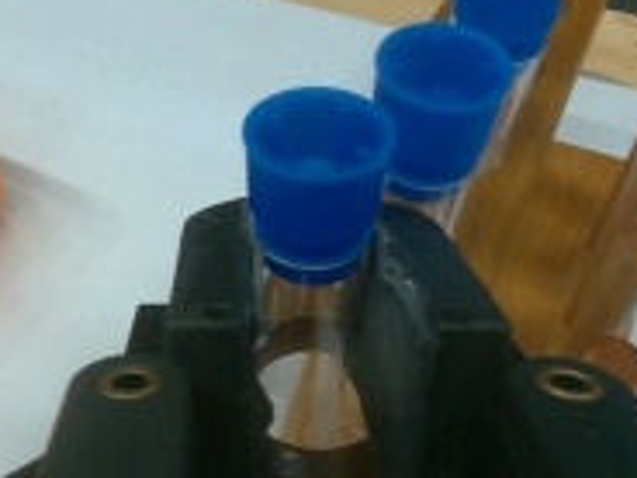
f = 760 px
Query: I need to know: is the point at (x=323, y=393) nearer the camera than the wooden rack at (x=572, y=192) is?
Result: yes
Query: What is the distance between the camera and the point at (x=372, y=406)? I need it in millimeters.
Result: Depth: 90 millimeters.
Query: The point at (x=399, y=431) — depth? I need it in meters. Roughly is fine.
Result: The camera is 0.08 meters from the point at (x=399, y=431).
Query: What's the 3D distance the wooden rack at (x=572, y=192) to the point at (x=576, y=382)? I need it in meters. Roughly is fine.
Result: Looks like 0.18 meters.
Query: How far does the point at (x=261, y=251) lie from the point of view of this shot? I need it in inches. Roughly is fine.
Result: I'd say 3 inches.
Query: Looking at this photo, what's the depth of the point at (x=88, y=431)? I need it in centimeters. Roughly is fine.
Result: Estimated at 6 centimeters.
